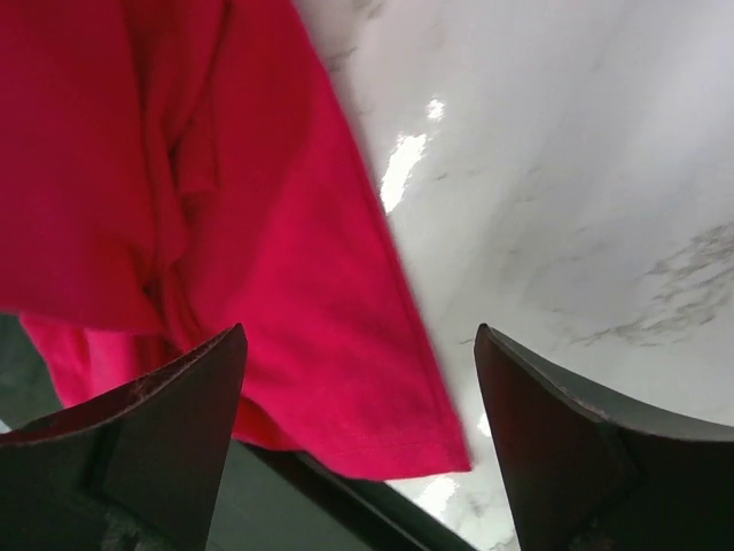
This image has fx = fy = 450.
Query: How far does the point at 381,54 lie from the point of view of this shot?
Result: It's about 160 mm away.
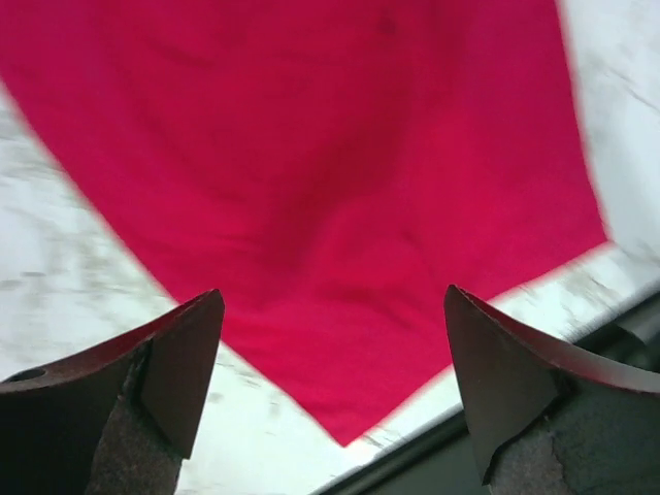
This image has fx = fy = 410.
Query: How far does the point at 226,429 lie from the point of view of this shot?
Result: It's about 355 mm away.
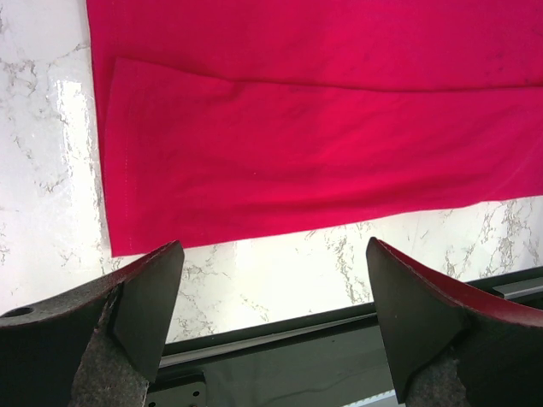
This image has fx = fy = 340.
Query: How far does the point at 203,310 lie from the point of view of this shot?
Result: It's about 308 mm away.
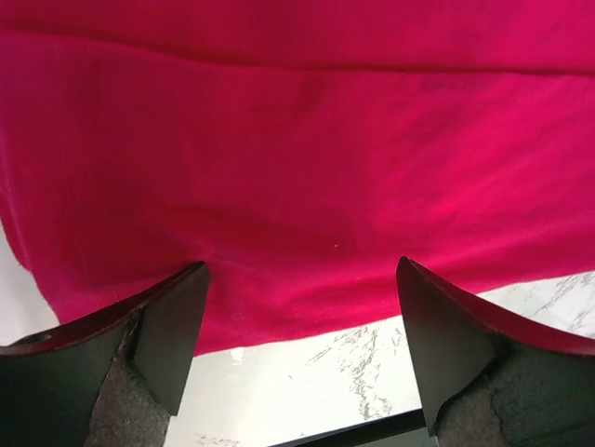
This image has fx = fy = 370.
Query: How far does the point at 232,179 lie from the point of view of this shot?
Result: It's about 137 mm away.
